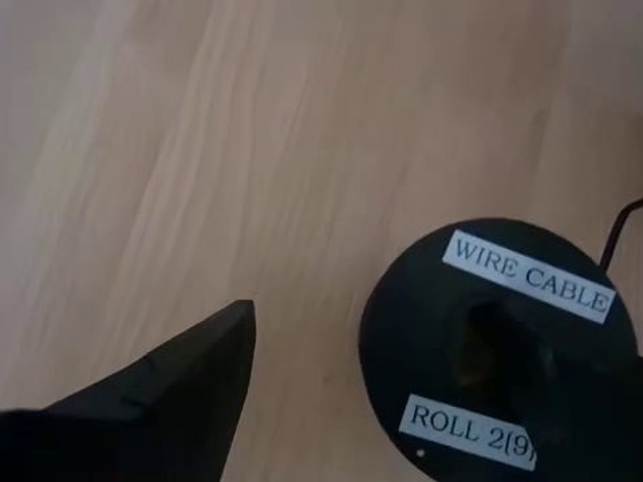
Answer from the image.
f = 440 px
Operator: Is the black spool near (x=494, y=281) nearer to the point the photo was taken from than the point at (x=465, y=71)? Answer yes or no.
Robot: Yes
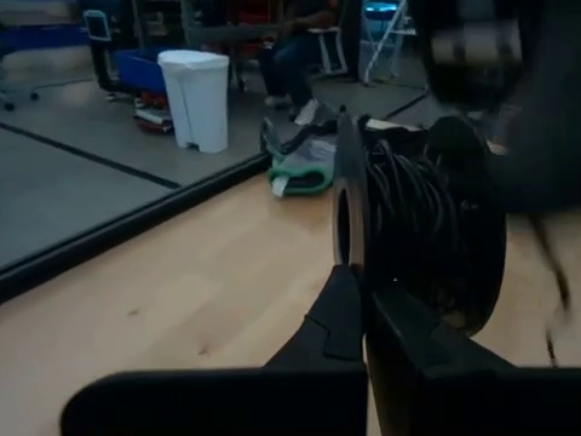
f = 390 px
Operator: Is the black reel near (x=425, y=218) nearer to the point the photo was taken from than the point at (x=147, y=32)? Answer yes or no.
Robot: Yes
